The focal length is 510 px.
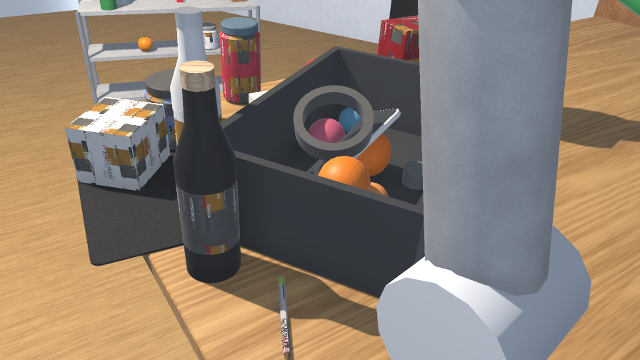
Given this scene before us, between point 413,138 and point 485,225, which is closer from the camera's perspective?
point 485,225

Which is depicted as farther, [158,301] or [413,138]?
[158,301]

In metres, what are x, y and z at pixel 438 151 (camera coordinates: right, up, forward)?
(0.063, 0.015, 0.271)

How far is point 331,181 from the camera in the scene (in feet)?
1.64

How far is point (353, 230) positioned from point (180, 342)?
1.29m

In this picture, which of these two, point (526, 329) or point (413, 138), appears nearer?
point (526, 329)

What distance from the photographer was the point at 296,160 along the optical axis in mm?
756

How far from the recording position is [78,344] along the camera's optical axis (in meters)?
1.59

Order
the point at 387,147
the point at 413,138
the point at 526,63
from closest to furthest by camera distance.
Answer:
the point at 526,63, the point at 387,147, the point at 413,138

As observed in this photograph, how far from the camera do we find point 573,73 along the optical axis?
1.14 metres

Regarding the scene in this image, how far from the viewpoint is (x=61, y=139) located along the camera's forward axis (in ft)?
8.66

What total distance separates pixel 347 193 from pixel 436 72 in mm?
245

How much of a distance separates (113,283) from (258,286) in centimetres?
145.6

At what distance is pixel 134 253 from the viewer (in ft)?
1.89

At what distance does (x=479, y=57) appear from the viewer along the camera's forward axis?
23.6cm

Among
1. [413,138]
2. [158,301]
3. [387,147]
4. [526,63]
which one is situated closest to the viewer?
[526,63]

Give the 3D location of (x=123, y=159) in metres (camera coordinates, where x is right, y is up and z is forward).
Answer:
(-0.252, 0.026, 0.652)

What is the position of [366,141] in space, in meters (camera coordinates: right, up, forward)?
(0.055, 0.047, 0.613)

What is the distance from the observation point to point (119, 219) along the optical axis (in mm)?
624

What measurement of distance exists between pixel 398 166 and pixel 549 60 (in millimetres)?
520

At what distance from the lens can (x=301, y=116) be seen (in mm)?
622

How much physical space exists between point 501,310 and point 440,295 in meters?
0.03

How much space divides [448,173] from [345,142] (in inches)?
13.22
